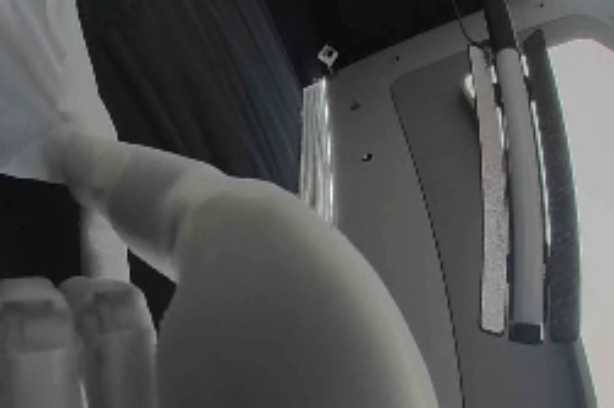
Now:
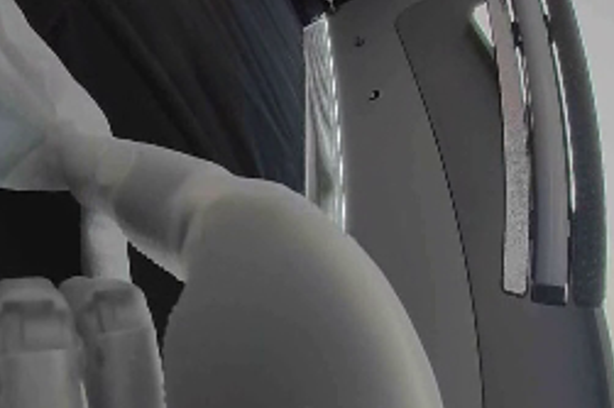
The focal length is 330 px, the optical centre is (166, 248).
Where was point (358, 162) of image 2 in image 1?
[349, 219]
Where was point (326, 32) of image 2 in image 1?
[324, 93]
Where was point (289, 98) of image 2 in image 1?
[285, 157]
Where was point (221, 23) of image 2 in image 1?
[224, 78]
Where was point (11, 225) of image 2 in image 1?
[14, 241]
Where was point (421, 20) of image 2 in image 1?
[416, 87]
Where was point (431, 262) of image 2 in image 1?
[418, 319]
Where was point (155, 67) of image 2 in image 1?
[159, 112]
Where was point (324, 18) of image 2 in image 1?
[323, 80]
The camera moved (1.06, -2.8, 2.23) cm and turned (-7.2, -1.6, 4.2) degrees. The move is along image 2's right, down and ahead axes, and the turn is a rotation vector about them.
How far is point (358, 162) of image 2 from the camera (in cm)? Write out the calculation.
Match in image 1: (349, 219)
Lens distortion: too large to triangulate
Depth by eye ≈ 163.3 cm
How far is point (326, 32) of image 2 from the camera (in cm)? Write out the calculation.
Match in image 1: (324, 93)
Lens distortion: too large to triangulate
Depth by eye ≈ 229.5 cm
